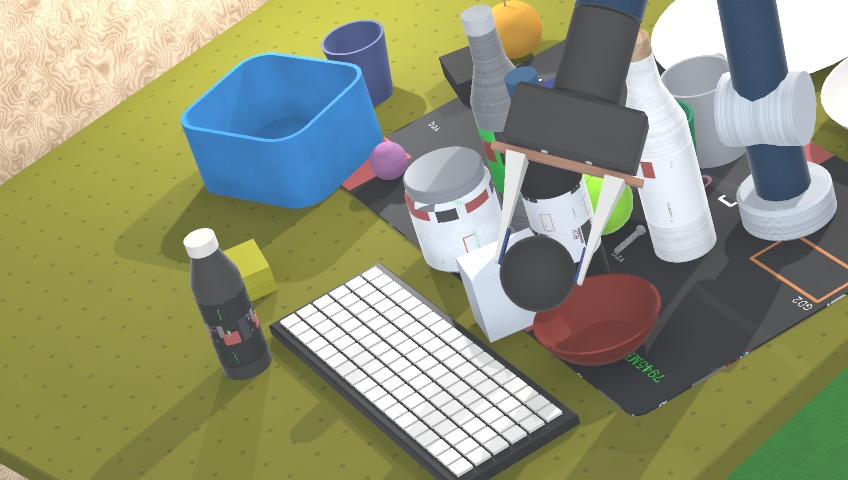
Question: How far are the ball at (x=388, y=160) and the block at (x=253, y=269) from each other?
Answer: Best guess: 0.20 meters.

Question: What depth does the camera see the block at (x=253, y=269) at?
Answer: The depth is 2.50 meters.

Question: What distance separates the surface at (x=498, y=38) from the camera?
Answer: I'd estimate 2.39 meters.

Question: Determine the distance from the keyboard at (x=423, y=377) to the bottle at (x=226, y=308).
Answer: Roughly 0.20 meters in a straight line.

Question: Tell me how far into the scene the ball at (x=388, y=160) sits, measured from the camera.
Answer: 2.59 meters.

Question: Which sits in front relative to the camera, the bottle at (x=226, y=308) or the surface at (x=355, y=38)?
Answer: The bottle at (x=226, y=308) is nearer the lens.

Question: Taking depth into account, what's the distance between the surface at (x=554, y=202) and the surface at (x=679, y=14)?
Answer: I get 0.49 meters.

